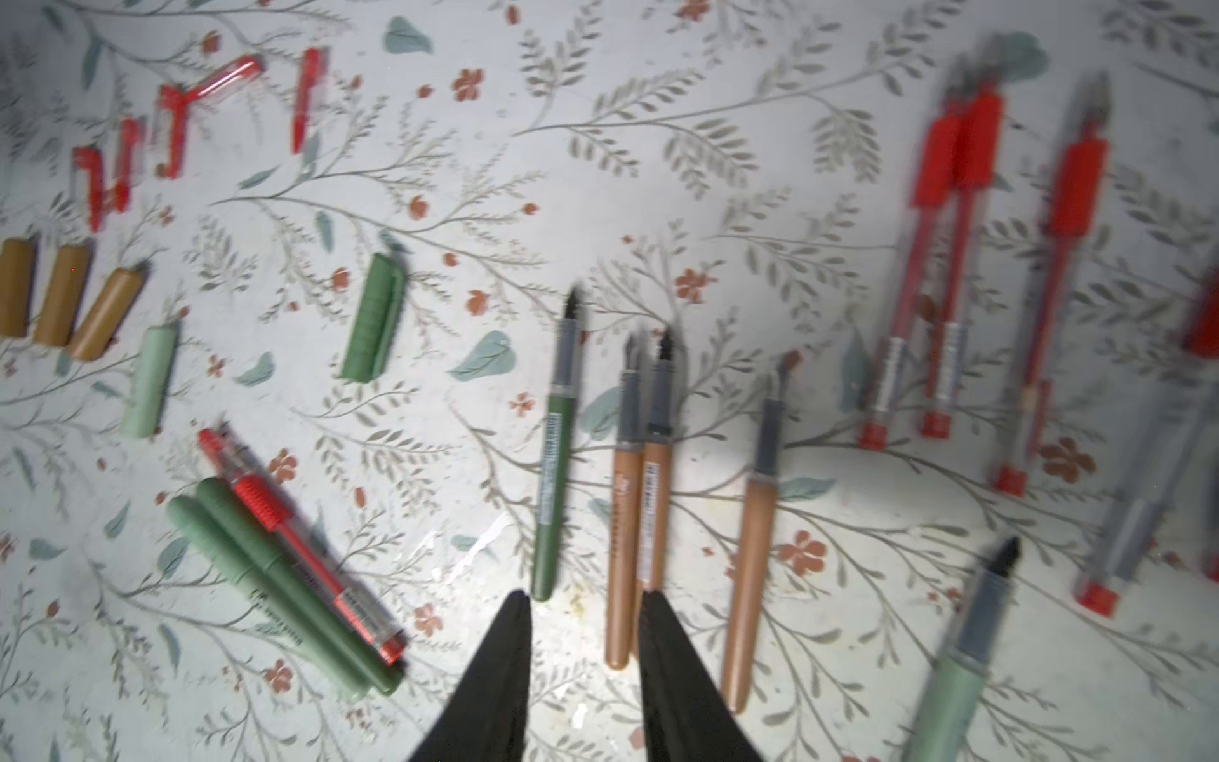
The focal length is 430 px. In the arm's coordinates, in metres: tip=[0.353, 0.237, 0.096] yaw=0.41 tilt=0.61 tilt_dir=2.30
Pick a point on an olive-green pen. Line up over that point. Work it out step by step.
Olive-green pen: pixel (188, 514)
Spot straight below the gripper: (633, 536)
Offset right in the picture ≈ -0.225 m
Offset up in the picture ≈ -0.004 m
Picture right, in the arm's axes = (cos(yaw), sin(yaw)) = (cos(0.41), sin(0.41)) = (0.917, 0.399)
Picture up, in the arm's axes = (-sin(yaw), cos(yaw)) = (-0.399, 0.917)
Move = offset right × picture right + offset up × picture up = -0.225 × (0.917, 0.399) + (-0.004) × (-0.399, 0.917) = (-0.205, -0.093) m
Goal = tip + move = (0.353, 0.237) + (-0.205, -0.093) = (0.148, 0.144) m
Distance to move = √((-0.205)² + (-0.093)²) = 0.225 m
Lined up to begin with (within 0.02 m)? 0.225 ≥ 0.02, so no
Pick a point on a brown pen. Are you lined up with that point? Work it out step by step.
Brown pen: pixel (624, 533)
Spot straight below the gripper: (633, 536)
Offset right in the picture ≈ -0.004 m
Offset up in the picture ≈ 0.001 m
Picture right, in the arm's axes = (cos(yaw), sin(yaw)) = (cos(0.41), sin(0.41)) = (0.917, 0.399)
Picture up, in the arm's axes = (-sin(yaw), cos(yaw)) = (-0.399, 0.917)
Move = offset right × picture right + offset up × picture up = -0.004 × (0.917, 0.399) + 0.001 × (-0.399, 0.917) = (-0.004, -0.001) m
Goal = tip + move = (0.353, 0.237) + (-0.004, -0.001) = (0.349, 0.236) m
Distance to move = √((-0.004)² + (-0.001)²) = 0.004 m
Lined up (within 0.02 m)? 0.004 < 0.02, so yes
